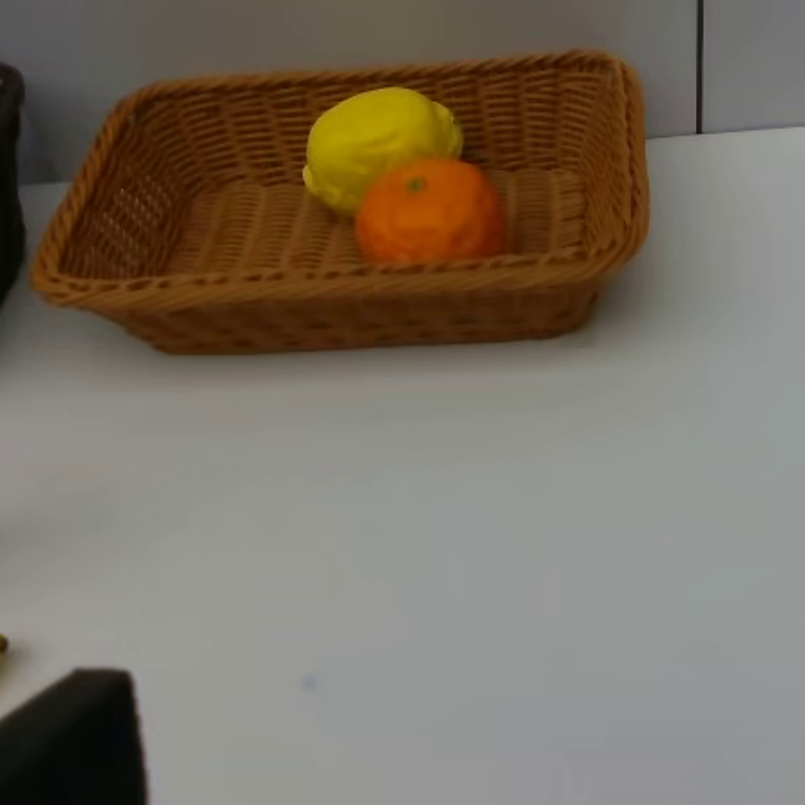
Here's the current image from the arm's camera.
What left-right shift would put the TCP in line with the tan basket @ column 329, row 307?
A) right 10.9 centimetres B) left 10.9 centimetres
B
Compute the distance along the gripper's forward axis from the finger tips to the tan basket @ column 329, row 307.
A) 42.0 centimetres B) 23.5 centimetres C) 13.1 centimetres
A
